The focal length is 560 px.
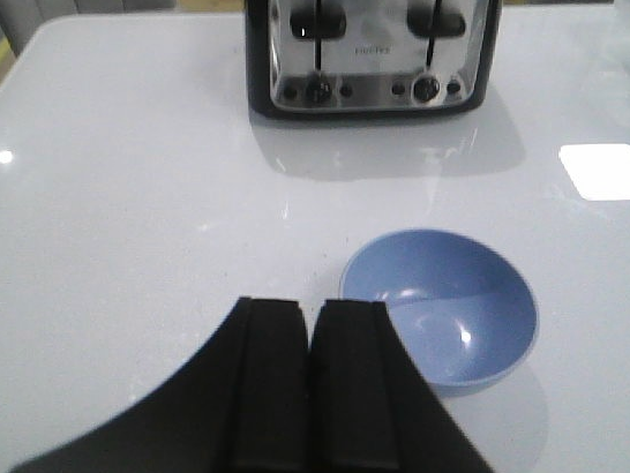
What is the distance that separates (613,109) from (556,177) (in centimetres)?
15.8

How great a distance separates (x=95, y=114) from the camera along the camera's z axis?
2.100 feet

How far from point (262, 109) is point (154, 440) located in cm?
56.9

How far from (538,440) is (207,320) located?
249 millimetres

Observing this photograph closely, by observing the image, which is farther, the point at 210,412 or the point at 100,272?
the point at 100,272

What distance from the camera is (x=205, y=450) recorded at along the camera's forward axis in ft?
0.223

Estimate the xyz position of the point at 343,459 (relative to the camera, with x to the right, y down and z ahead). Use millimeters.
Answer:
(4, 28, 72)

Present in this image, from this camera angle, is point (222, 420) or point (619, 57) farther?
point (619, 57)

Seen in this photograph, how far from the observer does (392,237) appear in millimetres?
434

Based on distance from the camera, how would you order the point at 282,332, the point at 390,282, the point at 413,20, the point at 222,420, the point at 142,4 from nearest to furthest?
the point at 222,420 → the point at 282,332 → the point at 390,282 → the point at 413,20 → the point at 142,4

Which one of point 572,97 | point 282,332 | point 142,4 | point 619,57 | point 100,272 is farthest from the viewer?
point 142,4

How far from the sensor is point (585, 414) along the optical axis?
393 mm

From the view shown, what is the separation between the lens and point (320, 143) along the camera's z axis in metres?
0.607

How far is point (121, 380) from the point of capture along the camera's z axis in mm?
410

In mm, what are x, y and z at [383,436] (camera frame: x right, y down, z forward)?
(9, 26, 77)

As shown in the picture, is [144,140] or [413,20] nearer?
[413,20]

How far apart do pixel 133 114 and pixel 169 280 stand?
10.21 inches

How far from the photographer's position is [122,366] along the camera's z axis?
417 mm

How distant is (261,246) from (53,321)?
0.573 ft

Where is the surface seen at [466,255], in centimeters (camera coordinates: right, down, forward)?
(11.7, 1.5, 43.7)

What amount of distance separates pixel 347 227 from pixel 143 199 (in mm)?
198

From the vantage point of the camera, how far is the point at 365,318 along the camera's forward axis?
10.9 cm

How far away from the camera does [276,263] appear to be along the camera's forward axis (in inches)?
19.14
